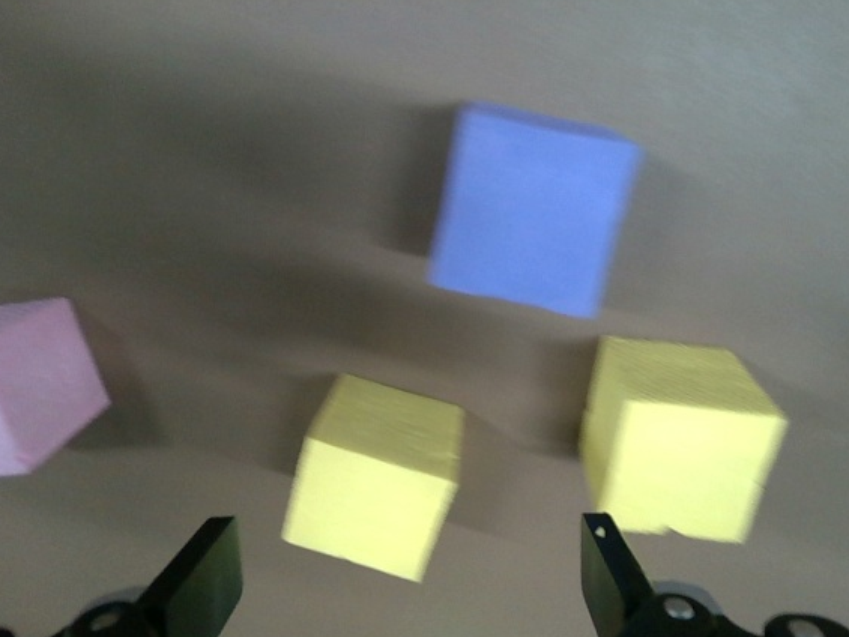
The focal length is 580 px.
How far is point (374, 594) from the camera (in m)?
0.34
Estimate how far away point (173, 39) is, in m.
0.24
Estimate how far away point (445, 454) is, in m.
0.26
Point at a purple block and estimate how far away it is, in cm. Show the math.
Location: (33, 383)
Edges: (37, 301), (37, 466)
Apparent span = 466 − 301 = 165 px
Real span ≈ 7.9 cm
Depth = focal length × real span ÷ apparent span = 580 × 7.9 ÷ 165 = 27.8 cm
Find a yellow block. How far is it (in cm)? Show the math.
Location: (377, 473)
Edges: (351, 560), (402, 390)
Apparent span = √((402 − 351)² + (560 − 390)²) = 177 px
Real span ≈ 8.0 cm
Depth = focal length × real span ÷ apparent span = 580 × 8.0 ÷ 177 = 26.2 cm
